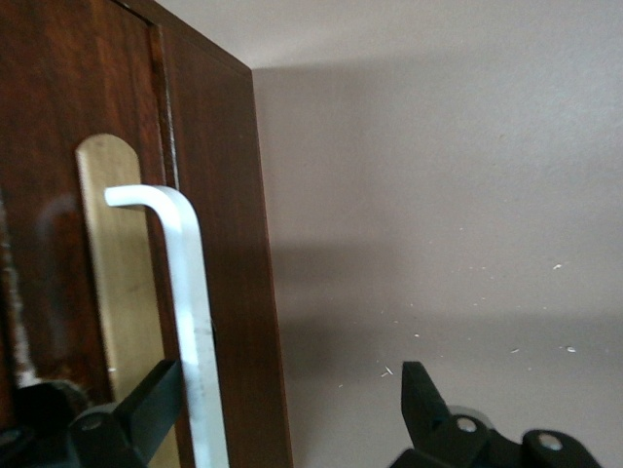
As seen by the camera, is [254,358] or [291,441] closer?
[254,358]

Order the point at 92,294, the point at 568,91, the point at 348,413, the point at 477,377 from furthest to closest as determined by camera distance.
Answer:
the point at 348,413
the point at 477,377
the point at 568,91
the point at 92,294

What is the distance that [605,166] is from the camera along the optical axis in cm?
22.6

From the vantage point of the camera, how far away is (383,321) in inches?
10.95

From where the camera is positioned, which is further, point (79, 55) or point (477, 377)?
point (477, 377)

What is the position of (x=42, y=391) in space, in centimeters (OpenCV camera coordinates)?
(-8.7, 4.9, 11.9)

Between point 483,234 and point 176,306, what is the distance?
0.199 m

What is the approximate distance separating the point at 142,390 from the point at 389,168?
203 millimetres

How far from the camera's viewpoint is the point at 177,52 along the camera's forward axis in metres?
0.196

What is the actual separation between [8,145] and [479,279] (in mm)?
255

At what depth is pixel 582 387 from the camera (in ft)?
0.798

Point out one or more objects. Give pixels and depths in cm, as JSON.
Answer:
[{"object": "brass plate", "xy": [118, 293], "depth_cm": 14.6}, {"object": "handle", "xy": [190, 323], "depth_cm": 14.0}]

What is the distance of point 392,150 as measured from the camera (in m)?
0.262

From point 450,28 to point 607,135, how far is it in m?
0.116

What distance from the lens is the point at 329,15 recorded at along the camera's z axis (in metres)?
0.264

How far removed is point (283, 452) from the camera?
29.3 cm

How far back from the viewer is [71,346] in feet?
0.422

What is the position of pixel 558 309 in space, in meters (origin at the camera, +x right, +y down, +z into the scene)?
(0.158, 0.046, 0.242)
